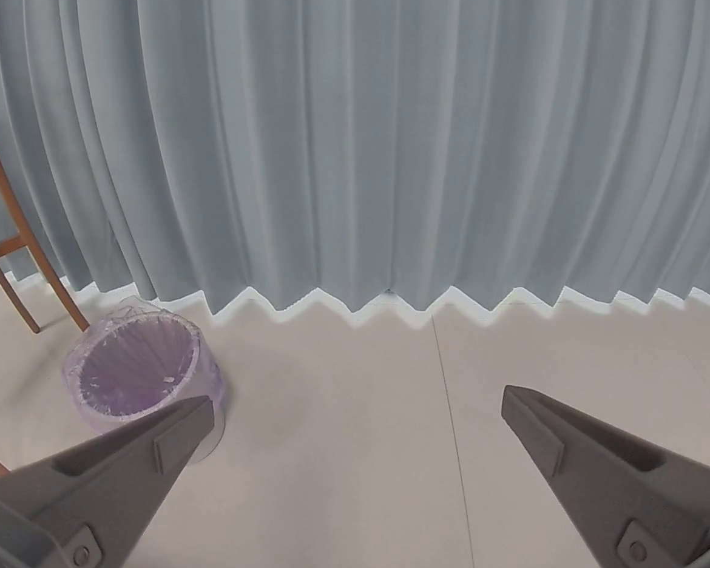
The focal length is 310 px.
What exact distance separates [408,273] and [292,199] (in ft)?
1.140

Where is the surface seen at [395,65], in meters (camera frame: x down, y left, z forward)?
(-0.430, -0.081, 0.527)

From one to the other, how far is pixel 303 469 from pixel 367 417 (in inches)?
6.68

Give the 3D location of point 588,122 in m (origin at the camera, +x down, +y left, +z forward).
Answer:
(-0.344, -0.523, 0.535)

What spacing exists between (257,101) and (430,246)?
48.7 centimetres

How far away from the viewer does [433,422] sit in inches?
24.83

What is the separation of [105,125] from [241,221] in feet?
1.339

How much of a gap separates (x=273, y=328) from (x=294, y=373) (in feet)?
0.529

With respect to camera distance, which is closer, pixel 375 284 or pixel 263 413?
pixel 263 413

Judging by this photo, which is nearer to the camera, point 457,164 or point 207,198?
point 457,164

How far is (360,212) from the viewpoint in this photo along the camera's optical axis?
67.5cm

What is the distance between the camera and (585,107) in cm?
51.9

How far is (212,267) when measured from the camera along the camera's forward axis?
782 millimetres

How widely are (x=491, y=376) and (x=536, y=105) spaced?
23.77 inches

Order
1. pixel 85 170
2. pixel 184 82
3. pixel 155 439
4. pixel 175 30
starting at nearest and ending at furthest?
1. pixel 155 439
2. pixel 175 30
3. pixel 184 82
4. pixel 85 170

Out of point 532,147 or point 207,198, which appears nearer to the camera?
point 532,147

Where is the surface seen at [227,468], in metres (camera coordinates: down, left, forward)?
(0.365, 0.247, 0.553)

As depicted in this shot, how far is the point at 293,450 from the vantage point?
59.0cm

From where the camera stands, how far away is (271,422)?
2.091ft

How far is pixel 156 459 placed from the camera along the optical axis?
66 mm

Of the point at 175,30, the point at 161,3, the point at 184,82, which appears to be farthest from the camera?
the point at 184,82

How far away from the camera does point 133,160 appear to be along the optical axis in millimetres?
617

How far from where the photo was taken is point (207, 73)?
1.829 feet
